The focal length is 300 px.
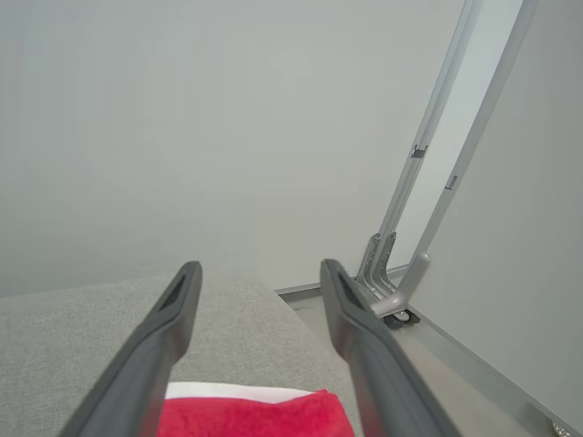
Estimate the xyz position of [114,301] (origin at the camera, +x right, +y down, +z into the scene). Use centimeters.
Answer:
(-17.7, 8.3, 27.6)

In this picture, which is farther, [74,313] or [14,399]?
[74,313]

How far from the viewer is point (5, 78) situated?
365 millimetres

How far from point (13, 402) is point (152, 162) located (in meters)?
0.412

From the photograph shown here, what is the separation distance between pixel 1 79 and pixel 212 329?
0.440 metres

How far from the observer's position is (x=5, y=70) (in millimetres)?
362

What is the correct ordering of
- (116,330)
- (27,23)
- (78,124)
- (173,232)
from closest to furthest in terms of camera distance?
(116,330) → (27,23) → (78,124) → (173,232)

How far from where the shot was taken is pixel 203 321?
0.279 m

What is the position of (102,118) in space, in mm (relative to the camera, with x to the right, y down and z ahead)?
(-294, -156, 445)

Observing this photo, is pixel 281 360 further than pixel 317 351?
No

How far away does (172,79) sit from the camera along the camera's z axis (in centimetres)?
47.2

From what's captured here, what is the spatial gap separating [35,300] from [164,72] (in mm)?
374

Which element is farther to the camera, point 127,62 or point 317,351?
point 127,62

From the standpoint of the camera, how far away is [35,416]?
0.161m

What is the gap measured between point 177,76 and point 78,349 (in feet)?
1.381

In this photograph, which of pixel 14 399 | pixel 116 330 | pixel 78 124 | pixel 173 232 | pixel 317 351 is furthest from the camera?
pixel 173 232

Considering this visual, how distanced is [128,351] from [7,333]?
0.253 meters

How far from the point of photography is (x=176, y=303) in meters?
0.079

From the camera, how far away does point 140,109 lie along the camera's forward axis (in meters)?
0.467

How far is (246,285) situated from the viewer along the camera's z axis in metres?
0.354

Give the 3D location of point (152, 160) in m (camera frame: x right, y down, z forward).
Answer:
(-0.243, -0.102, 0.506)

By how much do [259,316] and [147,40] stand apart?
425mm

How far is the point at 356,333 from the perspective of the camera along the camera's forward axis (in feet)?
0.252
